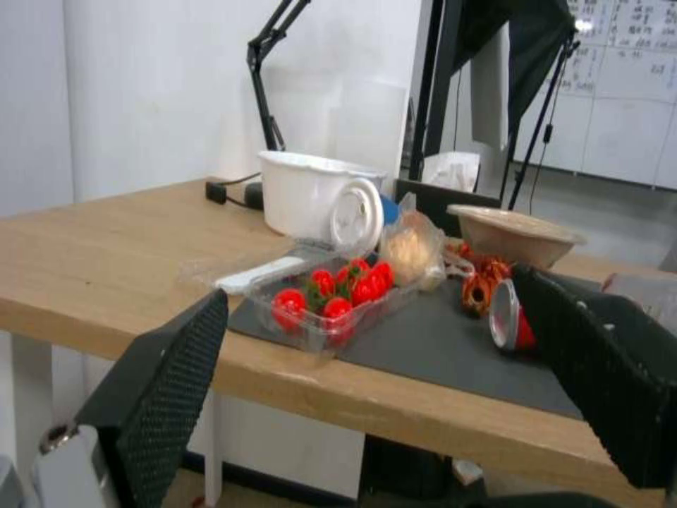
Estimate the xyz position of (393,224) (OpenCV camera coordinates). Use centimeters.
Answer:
(6.9, -3.5, 44.0)

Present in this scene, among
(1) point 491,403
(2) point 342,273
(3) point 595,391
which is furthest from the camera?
(2) point 342,273

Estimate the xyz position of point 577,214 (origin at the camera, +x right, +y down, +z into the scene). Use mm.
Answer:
(1907, -286, 2739)

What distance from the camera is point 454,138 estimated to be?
2448 millimetres

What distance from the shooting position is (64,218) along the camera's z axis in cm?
44.7

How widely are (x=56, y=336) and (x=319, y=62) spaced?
688 mm

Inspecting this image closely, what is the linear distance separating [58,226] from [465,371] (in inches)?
18.90

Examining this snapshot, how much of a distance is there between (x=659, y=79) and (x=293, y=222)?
2813mm

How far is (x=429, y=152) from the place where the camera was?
0.935 meters

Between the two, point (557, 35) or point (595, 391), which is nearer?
point (595, 391)

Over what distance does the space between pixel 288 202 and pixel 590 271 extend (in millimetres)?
582

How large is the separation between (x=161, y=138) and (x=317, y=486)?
34.00 inches

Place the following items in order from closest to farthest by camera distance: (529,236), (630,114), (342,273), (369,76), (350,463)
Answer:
(342,273) < (529,236) < (369,76) < (350,463) < (630,114)

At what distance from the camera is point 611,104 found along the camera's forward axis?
88.29 inches

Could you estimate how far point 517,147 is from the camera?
7.825ft

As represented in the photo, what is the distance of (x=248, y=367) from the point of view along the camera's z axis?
24.5cm

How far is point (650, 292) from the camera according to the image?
0.342 metres

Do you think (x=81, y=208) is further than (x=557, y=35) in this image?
No

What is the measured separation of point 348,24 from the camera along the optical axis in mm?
776

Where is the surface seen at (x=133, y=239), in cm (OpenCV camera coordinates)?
(-25.4, -2.1, 42.2)

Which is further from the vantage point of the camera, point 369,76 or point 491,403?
point 369,76

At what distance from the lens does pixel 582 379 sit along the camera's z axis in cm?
8.5

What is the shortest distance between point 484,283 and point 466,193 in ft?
1.226
